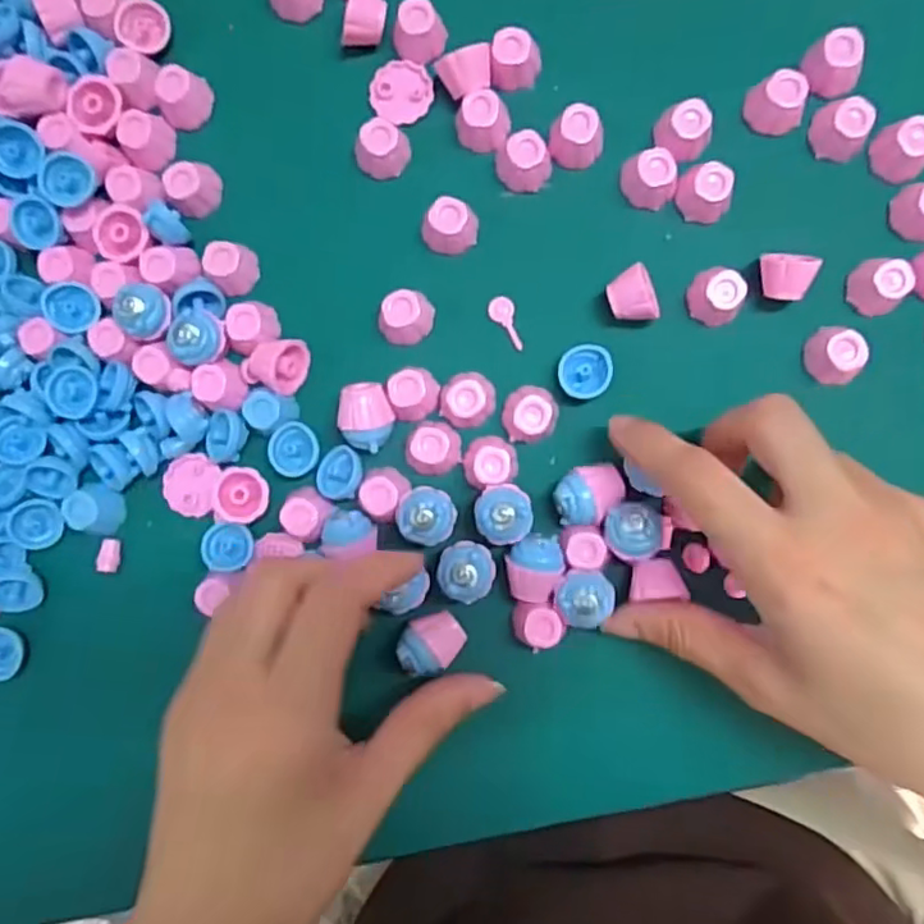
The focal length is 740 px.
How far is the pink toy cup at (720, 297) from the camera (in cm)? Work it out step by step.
Edges: (685, 297), (747, 297)
True span ≈ 2.2 cm
Span in the image = 747 - 685 = 62 px
Depth = focal length × true span / span in the image = 740 × 2.2 / 62 = 26.3 cm
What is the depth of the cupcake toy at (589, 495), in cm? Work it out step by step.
Edges: (552, 494), (626, 494)
True span ≈ 2.6 cm
Span in the image = 626 - 552 = 74 px
Depth = focal length × true span / span in the image = 740 × 2.6 / 74 = 26.0 cm
